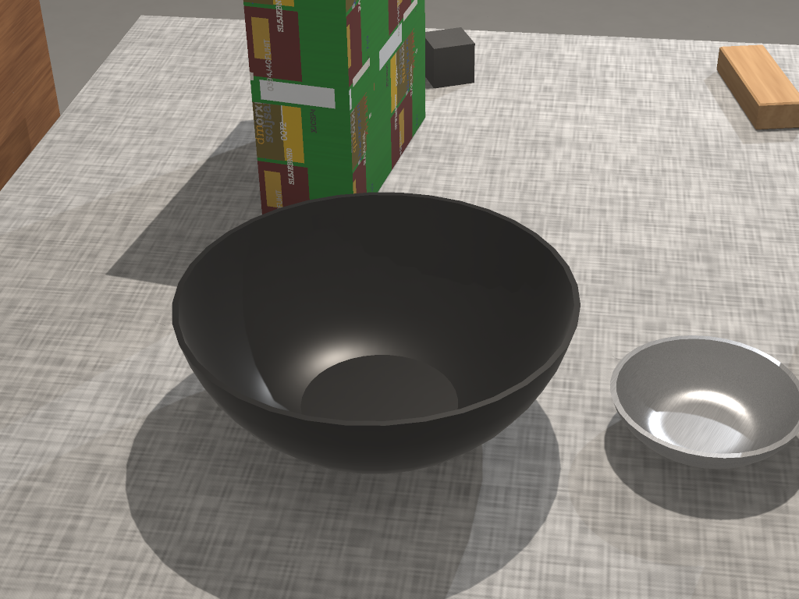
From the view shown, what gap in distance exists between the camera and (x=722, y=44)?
3.362ft

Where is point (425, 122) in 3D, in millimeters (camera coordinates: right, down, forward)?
(19, -126, 922)

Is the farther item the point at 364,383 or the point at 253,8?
the point at 253,8

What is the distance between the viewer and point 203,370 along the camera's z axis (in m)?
0.574

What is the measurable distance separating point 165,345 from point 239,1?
9.185 ft

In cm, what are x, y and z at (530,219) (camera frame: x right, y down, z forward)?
(8.2, -5.0, 81.1)

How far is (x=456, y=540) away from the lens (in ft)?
1.916

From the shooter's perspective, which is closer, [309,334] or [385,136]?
[309,334]

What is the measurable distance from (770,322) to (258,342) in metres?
0.282

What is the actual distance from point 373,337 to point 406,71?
0.236m

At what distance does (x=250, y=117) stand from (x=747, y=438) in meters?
0.455

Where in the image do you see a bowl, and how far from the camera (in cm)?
(376, 327), 70.2 cm

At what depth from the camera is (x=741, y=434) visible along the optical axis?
0.634m

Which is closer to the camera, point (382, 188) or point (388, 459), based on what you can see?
point (388, 459)

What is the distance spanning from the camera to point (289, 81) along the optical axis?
75.9 cm

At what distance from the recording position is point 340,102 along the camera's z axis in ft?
2.484

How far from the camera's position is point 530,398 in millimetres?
578

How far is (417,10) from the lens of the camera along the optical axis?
2.828 ft
